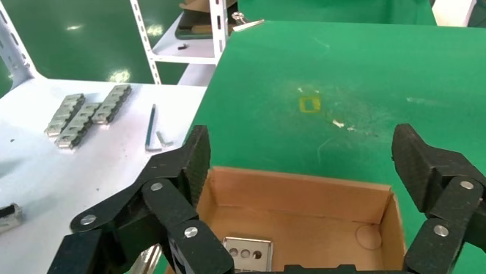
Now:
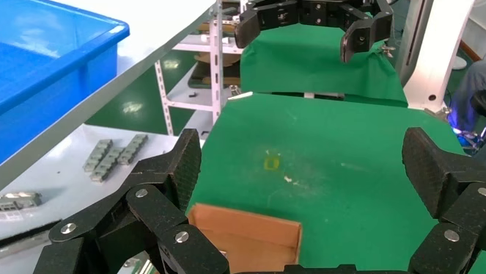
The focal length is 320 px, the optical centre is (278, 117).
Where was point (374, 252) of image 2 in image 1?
out of view
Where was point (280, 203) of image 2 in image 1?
[336, 157]
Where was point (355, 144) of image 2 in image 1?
[418, 72]
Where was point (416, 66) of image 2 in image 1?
out of view
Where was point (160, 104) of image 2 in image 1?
[146, 64]
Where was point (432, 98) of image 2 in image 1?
hidden
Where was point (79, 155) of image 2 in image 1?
[39, 117]
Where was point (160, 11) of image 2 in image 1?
out of view
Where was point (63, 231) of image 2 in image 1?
on the gripper
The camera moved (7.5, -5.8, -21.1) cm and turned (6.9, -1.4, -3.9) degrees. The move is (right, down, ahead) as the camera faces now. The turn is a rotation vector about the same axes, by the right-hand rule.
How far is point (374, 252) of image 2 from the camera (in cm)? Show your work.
In image 1: out of view, so can't triangulate
Depth by eye ≈ 53.4 cm
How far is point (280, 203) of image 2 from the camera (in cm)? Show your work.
In image 1: (336, 157)
Lens distortion: small
Without the rotation = (336, 157) rotated by (-6.9, 1.4, 3.9) degrees = (341, 201)
Disparity in x = 341 − 280 = 61 px
Pixels from centre = 341 − 278 = 63 px
Depth = (focal length × move right − pixels from centre × move ahead) / disparity = (320 × 7.5 − 63 × (-21.1)) / 61 = (2400 − (-1329.3)) / 61 = 3729.3 / 61 = 61.1 cm
